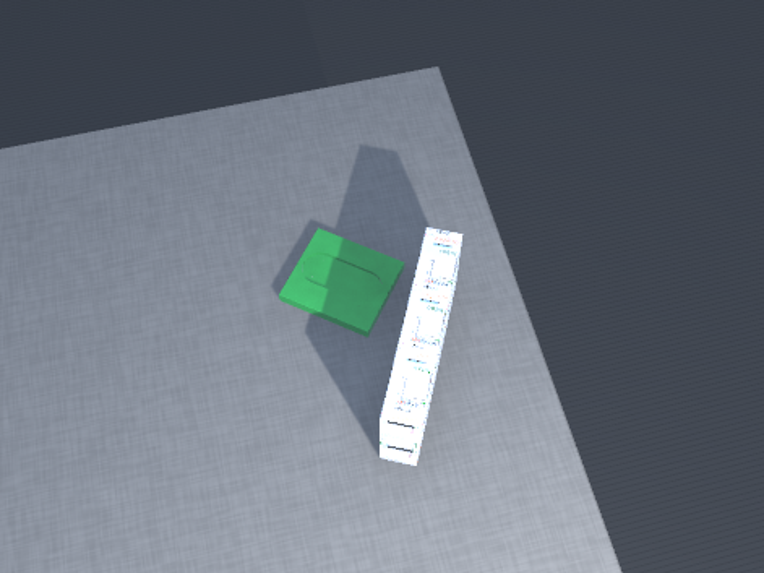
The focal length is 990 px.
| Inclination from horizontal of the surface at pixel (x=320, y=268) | 0° |
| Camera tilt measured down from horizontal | 61° |
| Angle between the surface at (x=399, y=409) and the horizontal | 0° |
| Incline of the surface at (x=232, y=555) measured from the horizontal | 0° |
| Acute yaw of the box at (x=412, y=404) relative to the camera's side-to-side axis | 77° |
